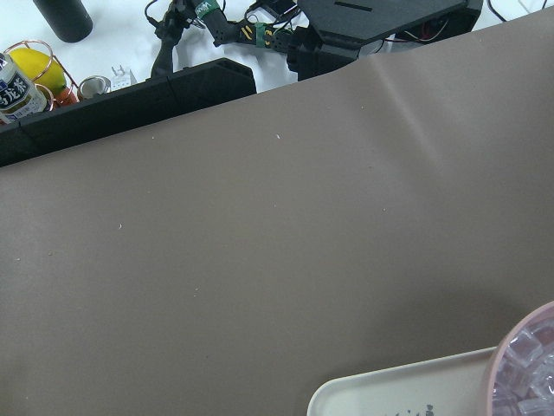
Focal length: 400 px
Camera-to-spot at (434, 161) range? I'd estimate 47.8cm.
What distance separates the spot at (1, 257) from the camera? Roughly 46.2cm from the viewpoint.
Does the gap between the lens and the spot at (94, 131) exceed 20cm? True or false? true
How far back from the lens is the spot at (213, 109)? Somewhere near 53.0cm.
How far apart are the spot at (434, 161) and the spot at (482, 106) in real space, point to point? Looks like 10.7cm.
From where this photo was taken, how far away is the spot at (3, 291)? Estimated at 44.4cm.
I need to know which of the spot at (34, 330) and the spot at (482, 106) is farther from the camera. I think the spot at (482, 106).
